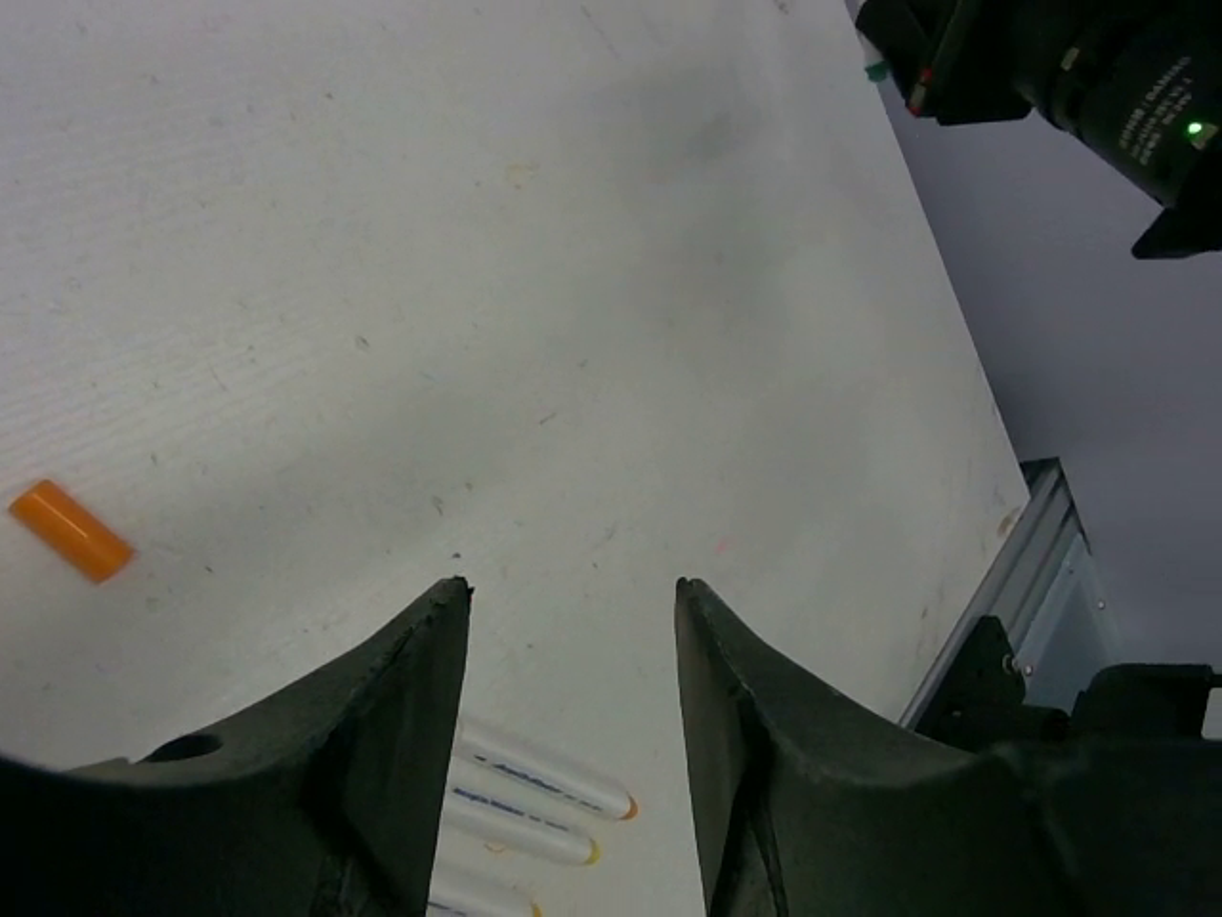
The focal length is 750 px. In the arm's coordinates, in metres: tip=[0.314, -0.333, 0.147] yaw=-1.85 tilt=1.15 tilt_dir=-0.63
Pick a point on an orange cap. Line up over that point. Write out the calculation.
Orange cap: at (44, 507)
Where the gripper would land: (353, 595)
Gap right in the picture ≈ -0.088 m
Gap up in the picture ≈ 0.023 m
Picture right, in the arm's axes = (cos(yaw), sin(yaw)) = (cos(-1.85), sin(-1.85)) = (-0.276, -0.961)
Picture up, in the arm's axes = (-sin(yaw), cos(yaw)) = (0.961, -0.276)
Move = gap right * picture right + gap up * picture up = -0.088 * (-0.276, -0.961) + 0.023 * (0.961, -0.276) = (0.046, 0.078) m
New position = tip + move = (0.314, -0.333) + (0.046, 0.078) = (0.360, -0.255) m
Length of the move = sqrt(0.046^2 + 0.078^2) = 0.091 m
Lined up before the move (within 0.02 m)? 0.091 >= 0.02, so no
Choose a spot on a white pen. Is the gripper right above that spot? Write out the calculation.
White pen: at (548, 772)
Where the gripper would land: (353, 595)
Gap right in the picture ≈ 0.083 m
Gap up in the picture ≈ -0.069 m
Picture right, in the arm's axes = (cos(yaw), sin(yaw)) = (cos(-1.85), sin(-1.85)) = (-0.276, -0.961)
Picture up, in the arm's axes = (-sin(yaw), cos(yaw)) = (0.961, -0.276)
Move = gap right * picture right + gap up * picture up = 0.083 * (-0.276, -0.961) + (-0.069) * (0.961, -0.276) = (-0.089, -0.061) m
New position = tip + move = (0.314, -0.333) + (-0.089, -0.061) = (0.225, -0.394) m
Length of the move = sqrt((-0.089)^2 + (-0.061)^2) = 0.108 m
Lined up (within 0.02 m)? 0.108 >= 0.02, so no
